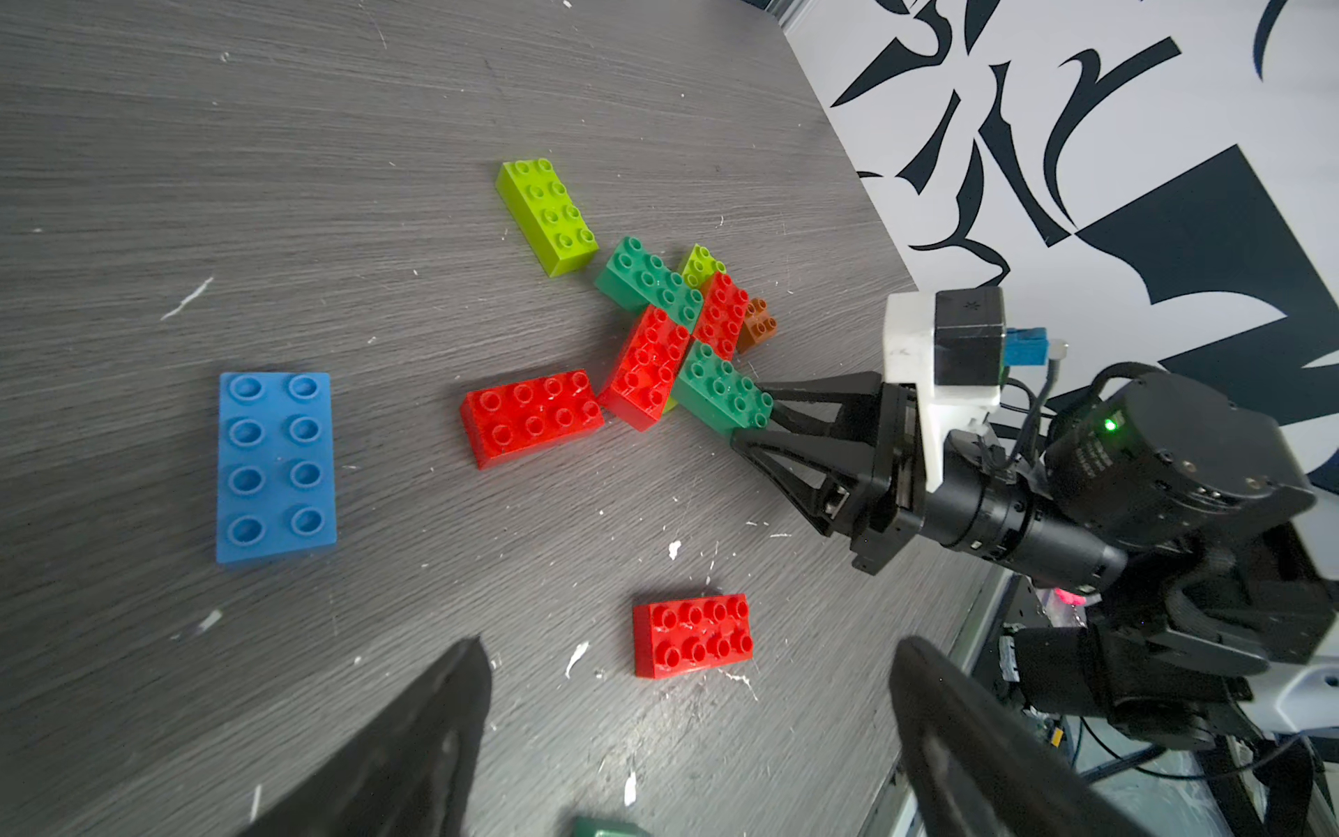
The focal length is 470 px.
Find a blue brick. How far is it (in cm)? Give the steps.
Location: (275, 464)
Edge pixels: (276, 372), (276, 554)
Size in the image = 554 - 372 = 182 px
Physical size ≈ 6.3 cm
Depth = focal length * physical size / size in the image = 470 * 6.3 / 182 = 16.3 cm
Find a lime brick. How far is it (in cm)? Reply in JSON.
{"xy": [548, 213], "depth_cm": 28.2}
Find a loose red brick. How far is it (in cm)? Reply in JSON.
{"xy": [693, 635], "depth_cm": 24.2}
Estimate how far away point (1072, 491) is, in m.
0.232
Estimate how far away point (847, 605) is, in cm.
34.5
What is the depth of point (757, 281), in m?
0.426
